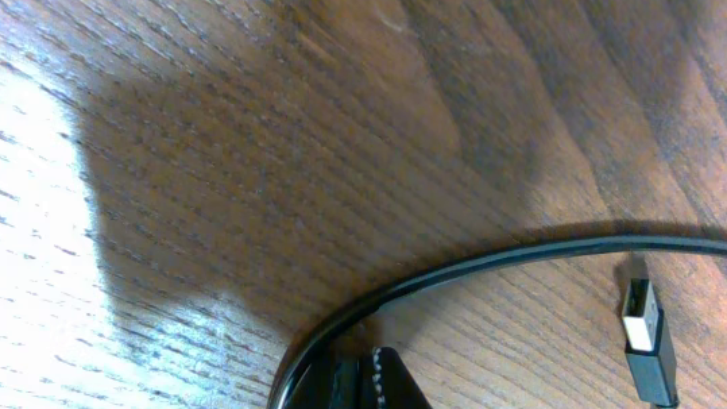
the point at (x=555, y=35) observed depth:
0.08 meters
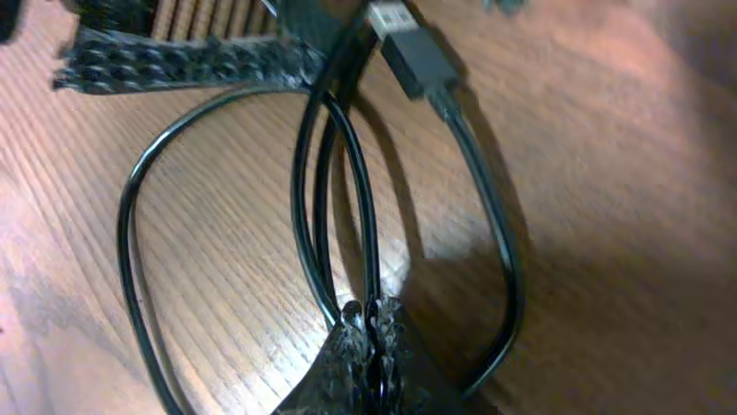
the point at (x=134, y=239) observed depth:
0.16 meters
